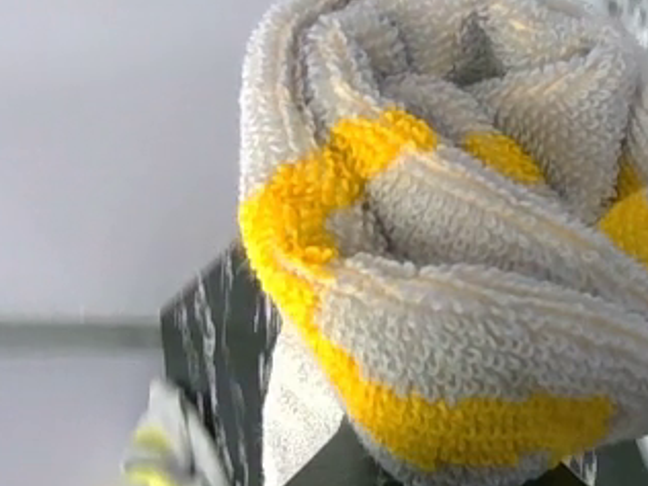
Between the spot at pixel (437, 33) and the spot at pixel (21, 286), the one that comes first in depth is the spot at pixel (437, 33).
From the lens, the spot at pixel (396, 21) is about 10 cm away.
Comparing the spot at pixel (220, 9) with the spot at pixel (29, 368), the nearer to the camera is the spot at pixel (220, 9).
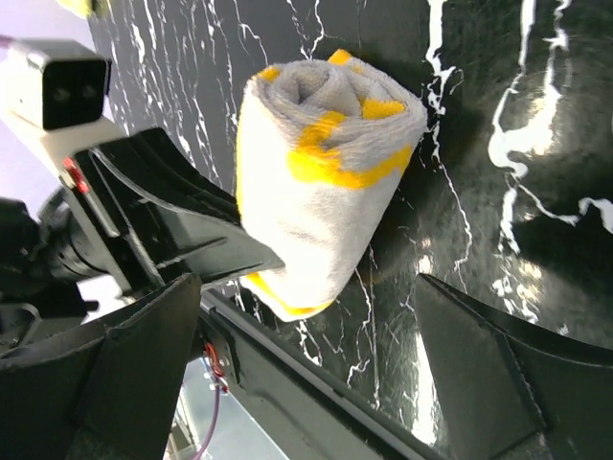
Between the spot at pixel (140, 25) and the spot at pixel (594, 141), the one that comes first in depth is the spot at pixel (594, 141).
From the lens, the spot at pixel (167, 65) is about 38 cm away.
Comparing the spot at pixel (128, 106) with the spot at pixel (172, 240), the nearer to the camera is the spot at pixel (172, 240).
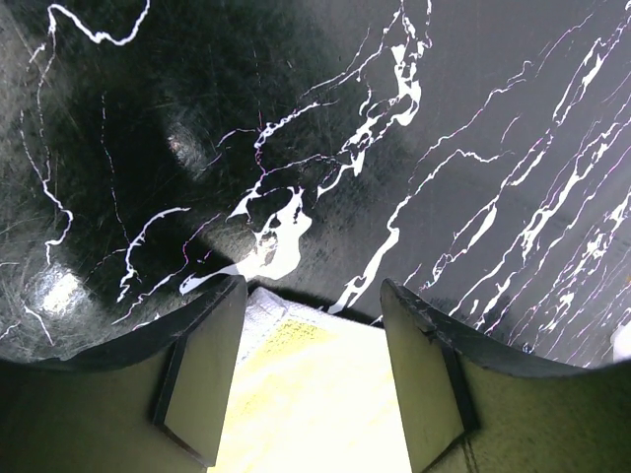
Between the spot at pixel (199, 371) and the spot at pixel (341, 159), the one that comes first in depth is the spot at pixel (199, 371).
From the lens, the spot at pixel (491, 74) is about 17 cm away.
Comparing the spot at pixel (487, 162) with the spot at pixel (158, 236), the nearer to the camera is the spot at pixel (158, 236).
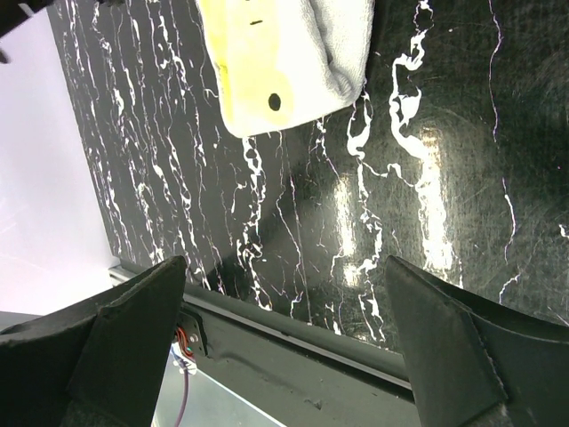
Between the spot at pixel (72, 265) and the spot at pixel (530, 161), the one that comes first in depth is the spot at pixel (530, 161).
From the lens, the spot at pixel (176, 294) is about 14 cm away.
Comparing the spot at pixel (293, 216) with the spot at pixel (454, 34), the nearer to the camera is the spot at pixel (454, 34).
